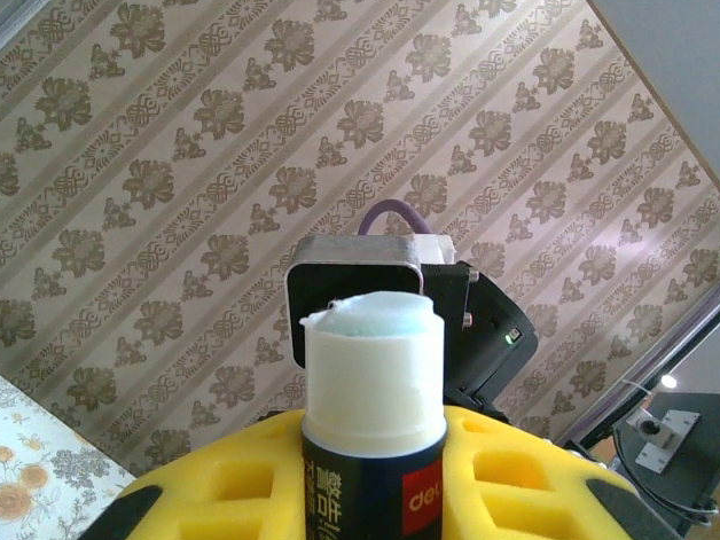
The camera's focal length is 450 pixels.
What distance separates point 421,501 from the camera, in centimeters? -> 6.7 centimeters.
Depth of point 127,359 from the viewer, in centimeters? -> 63.8 centimeters.
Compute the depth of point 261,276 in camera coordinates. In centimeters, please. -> 64.8 centimeters.
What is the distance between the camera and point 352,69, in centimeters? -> 62.3 centimeters.
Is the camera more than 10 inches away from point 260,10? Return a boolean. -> True
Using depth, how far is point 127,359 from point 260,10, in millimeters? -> 517 millimeters.
